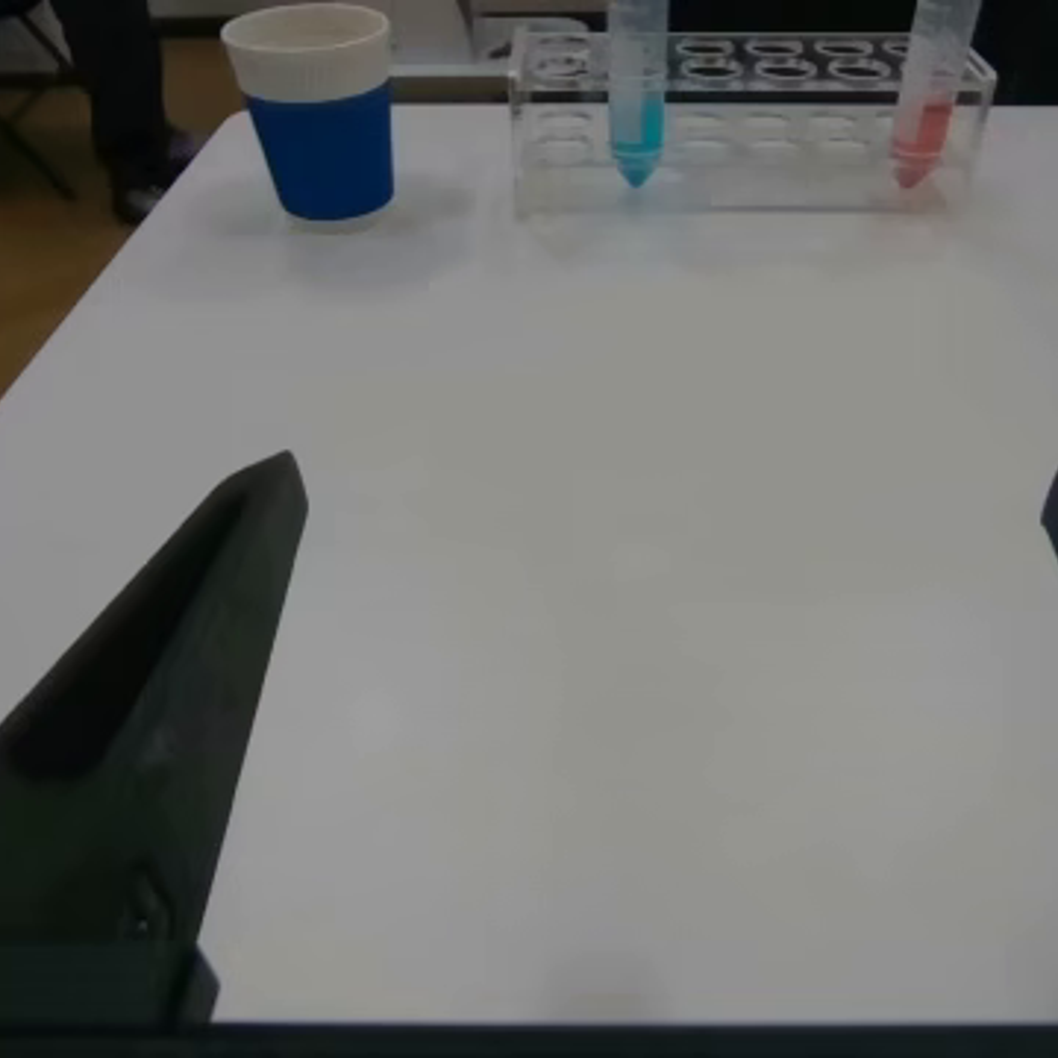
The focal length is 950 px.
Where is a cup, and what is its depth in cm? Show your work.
Location: (318, 160)
Opposite edges: (253, 117), (388, 114)
Apparent size = sqrt((388 - 253)^2 + (117 - 114)^2) = 135 px
Actual size ≈ 6.2 cm
Distance = focal length * actual size / apparent size = 950 * 6.2 / 135 = 43.6 cm
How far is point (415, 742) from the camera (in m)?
0.26
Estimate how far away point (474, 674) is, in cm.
27.6
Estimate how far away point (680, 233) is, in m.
0.48
